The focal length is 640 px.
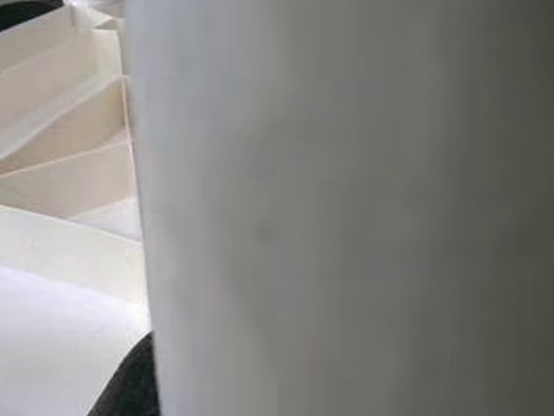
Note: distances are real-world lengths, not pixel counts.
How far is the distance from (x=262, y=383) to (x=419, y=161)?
24 millimetres

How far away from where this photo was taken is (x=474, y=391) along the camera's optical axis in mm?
52

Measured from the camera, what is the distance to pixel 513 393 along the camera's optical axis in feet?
0.17

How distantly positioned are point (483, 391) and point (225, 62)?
0.110ft

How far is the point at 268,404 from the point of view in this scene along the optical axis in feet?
0.18

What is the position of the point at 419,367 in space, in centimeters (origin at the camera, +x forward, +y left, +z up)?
(5.1, -1.2, -1.3)

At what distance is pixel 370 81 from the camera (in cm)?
4.1

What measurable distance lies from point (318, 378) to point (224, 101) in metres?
0.02

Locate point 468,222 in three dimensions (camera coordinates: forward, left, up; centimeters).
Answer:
(4.6, -1.4, -0.1)

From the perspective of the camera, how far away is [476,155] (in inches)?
1.74

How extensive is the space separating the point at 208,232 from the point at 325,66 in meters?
0.02

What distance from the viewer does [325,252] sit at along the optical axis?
0.05 m

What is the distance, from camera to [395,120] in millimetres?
43

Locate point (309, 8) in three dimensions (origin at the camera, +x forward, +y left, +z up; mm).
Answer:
(39, -2, 12)

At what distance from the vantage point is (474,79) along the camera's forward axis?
0.137ft

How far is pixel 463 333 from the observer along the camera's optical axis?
50 millimetres
